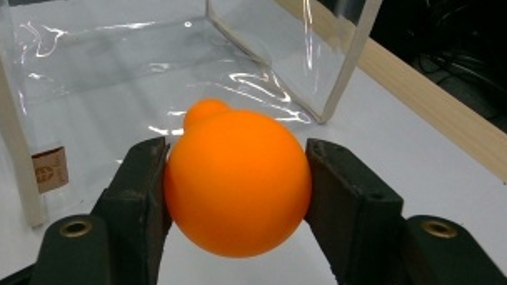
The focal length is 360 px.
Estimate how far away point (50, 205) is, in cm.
23.8
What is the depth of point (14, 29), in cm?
34.9
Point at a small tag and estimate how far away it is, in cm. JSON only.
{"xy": [50, 159], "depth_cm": 19.4}
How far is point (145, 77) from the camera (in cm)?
33.6
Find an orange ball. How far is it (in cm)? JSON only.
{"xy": [237, 184], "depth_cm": 7.2}
